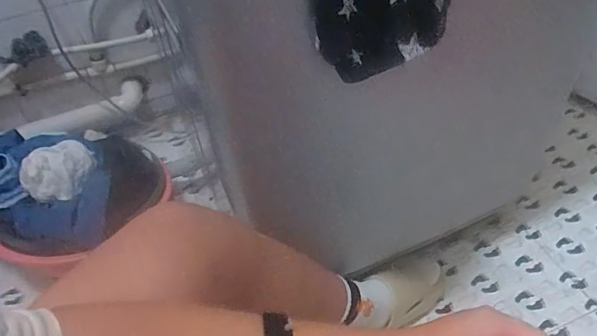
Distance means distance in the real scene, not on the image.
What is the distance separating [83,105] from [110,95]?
0.221ft

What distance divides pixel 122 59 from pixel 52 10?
0.178 metres

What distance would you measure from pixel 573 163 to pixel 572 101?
0.613 feet

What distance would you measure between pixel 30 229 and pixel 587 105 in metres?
1.235

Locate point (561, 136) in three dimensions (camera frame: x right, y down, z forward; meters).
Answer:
(0.614, -0.073, 1.095)

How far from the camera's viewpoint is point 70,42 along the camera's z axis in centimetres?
107.2

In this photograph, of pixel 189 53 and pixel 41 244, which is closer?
pixel 41 244

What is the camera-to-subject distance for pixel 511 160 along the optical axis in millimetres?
1145

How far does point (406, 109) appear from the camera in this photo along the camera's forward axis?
1.135 meters

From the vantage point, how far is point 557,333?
0.803m

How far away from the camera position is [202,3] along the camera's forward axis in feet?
3.286

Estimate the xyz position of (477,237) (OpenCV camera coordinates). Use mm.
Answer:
(358, 139, 938)

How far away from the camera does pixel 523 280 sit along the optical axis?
86.5 cm

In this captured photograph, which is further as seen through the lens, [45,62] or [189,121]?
[189,121]

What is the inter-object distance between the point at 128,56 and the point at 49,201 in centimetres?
46.3

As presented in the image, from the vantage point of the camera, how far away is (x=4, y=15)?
1.029 metres

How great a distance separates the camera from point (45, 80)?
1.107m

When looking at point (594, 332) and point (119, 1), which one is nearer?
point (594, 332)

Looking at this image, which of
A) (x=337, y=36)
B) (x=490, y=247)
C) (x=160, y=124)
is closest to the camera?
(x=337, y=36)

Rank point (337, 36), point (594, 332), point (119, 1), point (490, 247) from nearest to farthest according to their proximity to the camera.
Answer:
point (337, 36)
point (594, 332)
point (490, 247)
point (119, 1)

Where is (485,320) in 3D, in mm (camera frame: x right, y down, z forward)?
(143, 117, 359)

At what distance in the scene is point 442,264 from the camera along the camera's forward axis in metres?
0.899

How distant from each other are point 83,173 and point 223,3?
449mm
